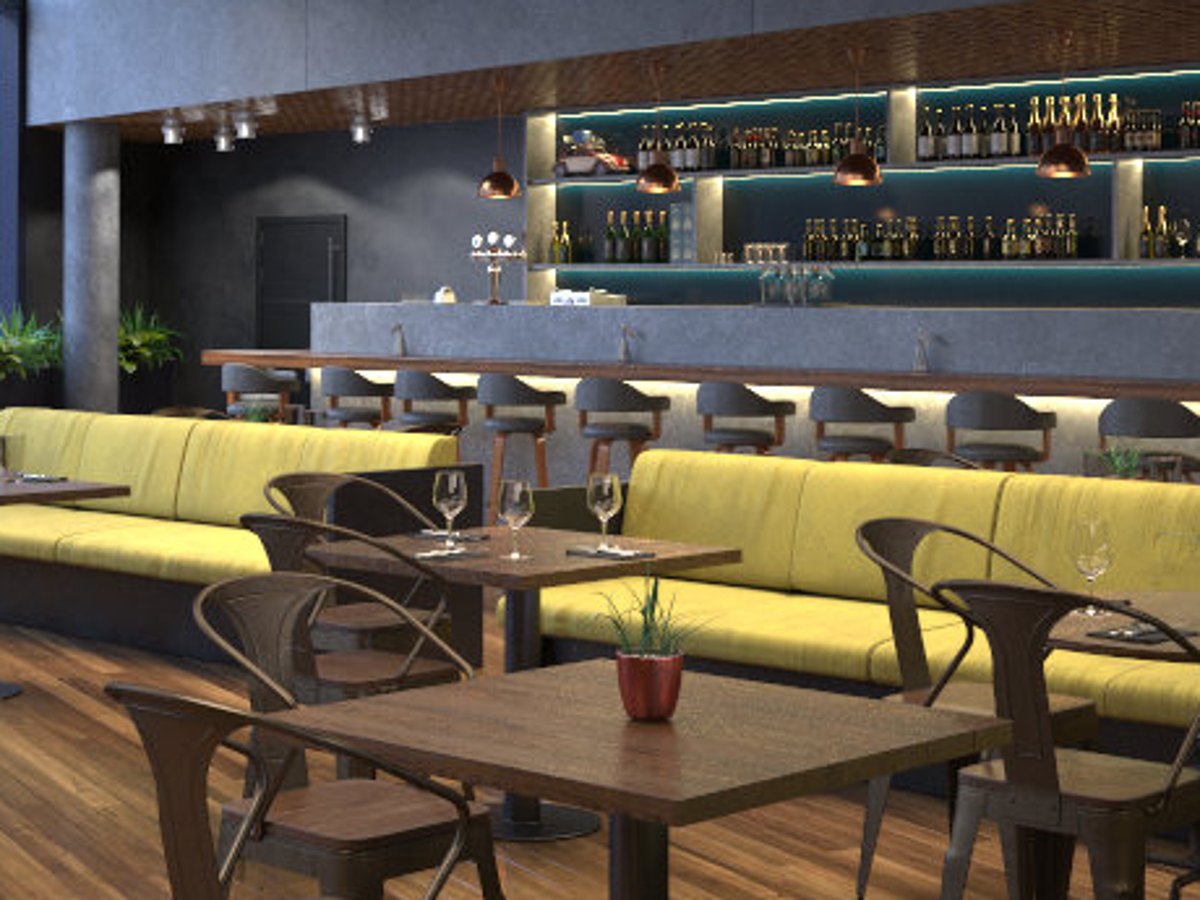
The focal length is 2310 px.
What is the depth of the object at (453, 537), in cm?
671.1
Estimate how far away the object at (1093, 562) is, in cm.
517.8
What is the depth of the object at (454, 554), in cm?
625.7
